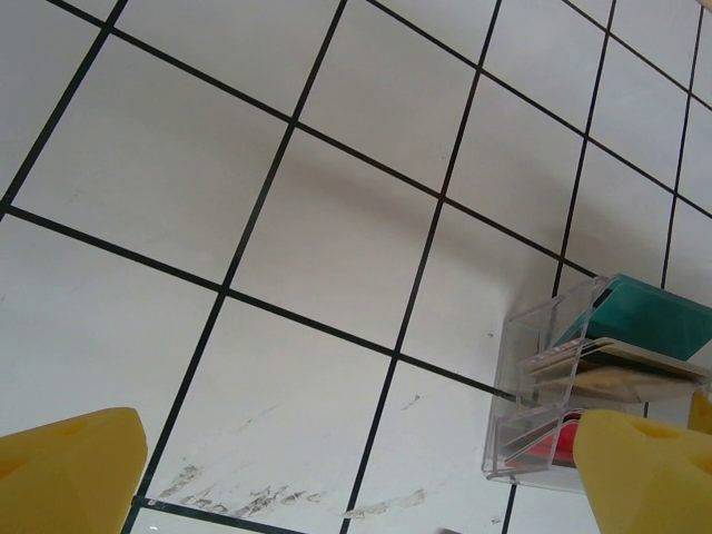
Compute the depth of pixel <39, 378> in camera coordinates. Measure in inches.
That's 7.3 in.
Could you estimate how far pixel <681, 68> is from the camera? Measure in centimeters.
Looks like 37.8 cm.
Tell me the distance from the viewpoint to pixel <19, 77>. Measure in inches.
The camera is 7.8 in from pixel <19, 77>.
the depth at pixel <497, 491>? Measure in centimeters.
Around 25.7 cm.
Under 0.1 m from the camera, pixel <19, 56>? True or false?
False.
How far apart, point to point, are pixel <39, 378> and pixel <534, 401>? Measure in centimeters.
About 24.2 cm.
